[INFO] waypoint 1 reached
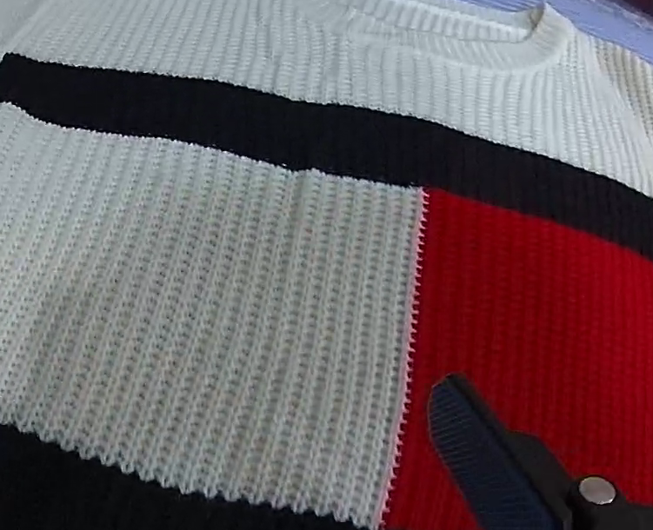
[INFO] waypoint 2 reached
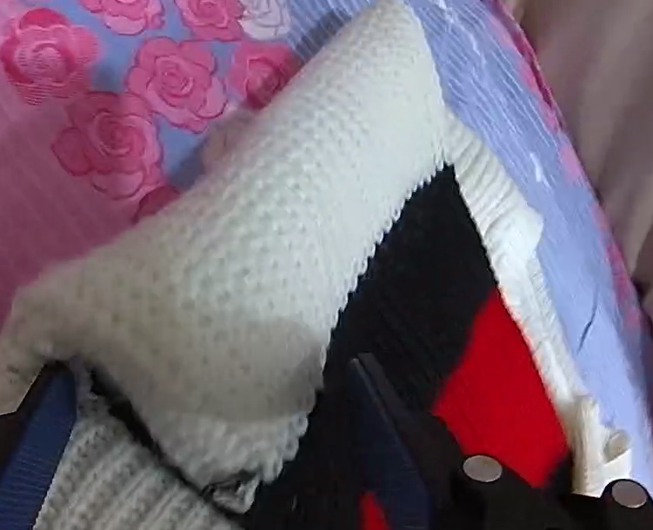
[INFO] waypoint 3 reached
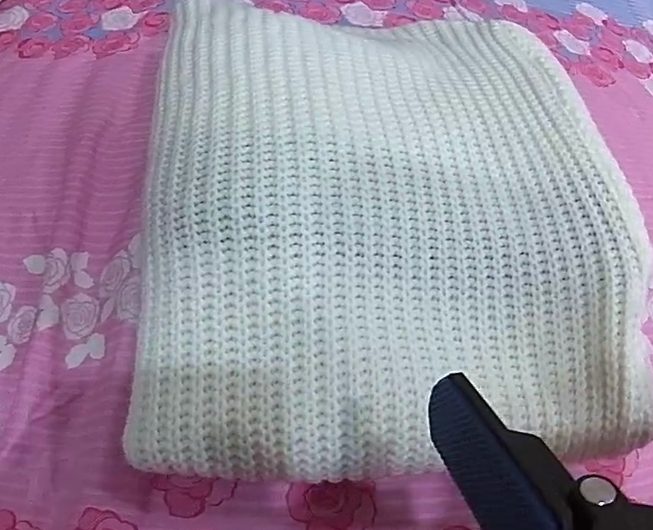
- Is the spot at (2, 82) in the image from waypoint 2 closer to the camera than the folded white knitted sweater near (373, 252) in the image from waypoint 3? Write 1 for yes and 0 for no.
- 1
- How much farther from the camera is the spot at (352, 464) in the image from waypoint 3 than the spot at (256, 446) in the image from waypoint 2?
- 41 mm
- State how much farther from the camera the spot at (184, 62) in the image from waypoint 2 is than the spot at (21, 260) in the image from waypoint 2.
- 47 mm
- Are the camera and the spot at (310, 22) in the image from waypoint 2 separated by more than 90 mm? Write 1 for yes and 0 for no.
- 1
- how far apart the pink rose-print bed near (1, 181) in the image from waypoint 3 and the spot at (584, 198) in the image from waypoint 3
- 300 mm
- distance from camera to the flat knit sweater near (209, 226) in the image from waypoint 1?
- 225 mm
